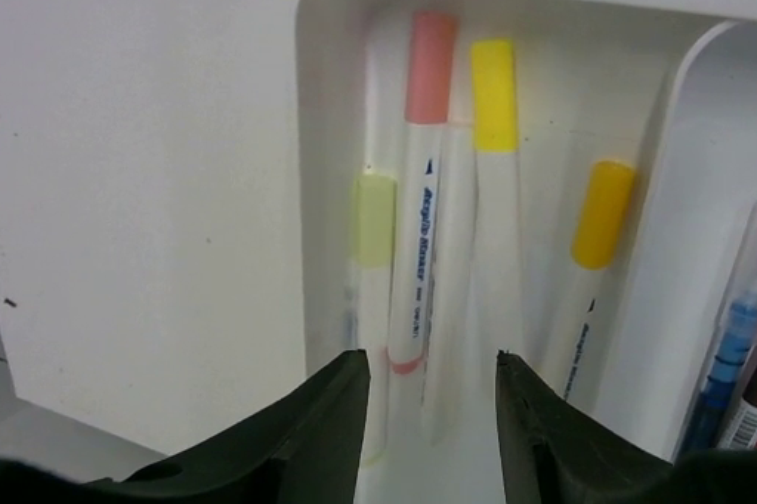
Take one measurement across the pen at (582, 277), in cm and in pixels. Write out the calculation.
Actual span: about 1.1 cm
Edge pixels: (567, 273), (601, 283)
Span in the image = sqrt((601 - 567)^2 + (283 - 273)^2) = 35 px
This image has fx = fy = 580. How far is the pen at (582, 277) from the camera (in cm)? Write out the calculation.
Distance = focal length * actual span / span in the image = 580 * 1.1 / 35 = 18.2 cm
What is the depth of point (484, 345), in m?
0.209
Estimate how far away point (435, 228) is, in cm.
19.6
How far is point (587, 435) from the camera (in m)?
0.090
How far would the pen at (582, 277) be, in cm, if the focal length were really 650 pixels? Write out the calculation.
Distance = focal length * actual span / span in the image = 650 * 1.1 / 35 = 20.4 cm
